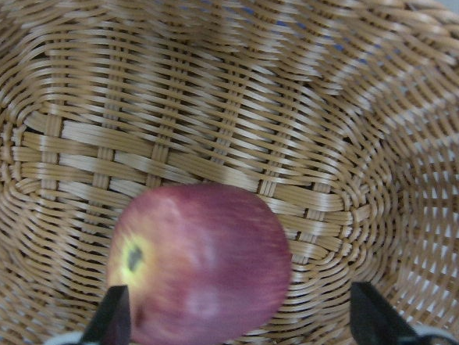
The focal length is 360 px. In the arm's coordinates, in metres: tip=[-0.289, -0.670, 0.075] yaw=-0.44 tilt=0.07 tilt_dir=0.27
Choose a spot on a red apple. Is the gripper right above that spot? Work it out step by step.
Red apple: pixel (201, 267)
Spot straight below the gripper: (237, 292)
Offset right in the image: about -0.015 m
Offset up in the image: about 0.013 m
Image right, in the arm's axes = (cos(yaw), sin(yaw)) = (cos(-0.44), sin(-0.44)) = (0.905, -0.426)
Image up, in the arm's axes = (-sin(yaw), cos(yaw)) = (0.426, 0.905)
Move = offset right * image right + offset up * image up = -0.015 * (0.905, -0.426) + 0.013 * (0.426, 0.905) = (-0.008, 0.018) m
New position = tip + move = (-0.289, -0.670) + (-0.008, 0.018) = (-0.297, -0.652) m
Distance to move = sqrt((-0.008)^2 + 0.018^2) = 0.01970 m
Lined up (within 0.02 m)? 0.01970 < 0.02, so yes
